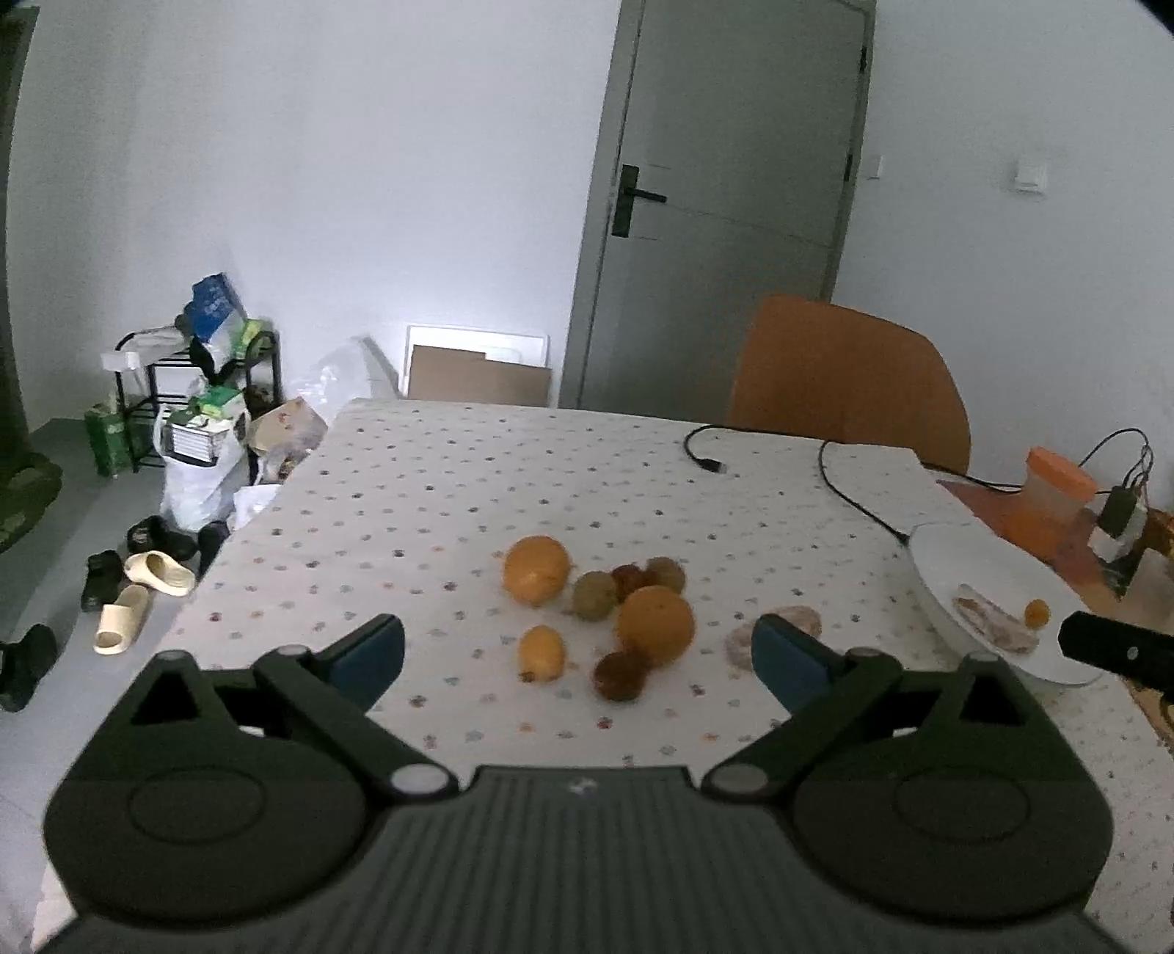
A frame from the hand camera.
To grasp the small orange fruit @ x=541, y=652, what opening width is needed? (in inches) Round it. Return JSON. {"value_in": 1}
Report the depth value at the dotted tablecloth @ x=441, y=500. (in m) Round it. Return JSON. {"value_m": 0.39}
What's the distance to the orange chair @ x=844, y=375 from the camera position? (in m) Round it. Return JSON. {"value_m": 0.81}
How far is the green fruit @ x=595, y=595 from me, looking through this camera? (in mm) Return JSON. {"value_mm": 300}
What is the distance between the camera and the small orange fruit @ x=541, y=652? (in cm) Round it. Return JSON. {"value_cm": 26}
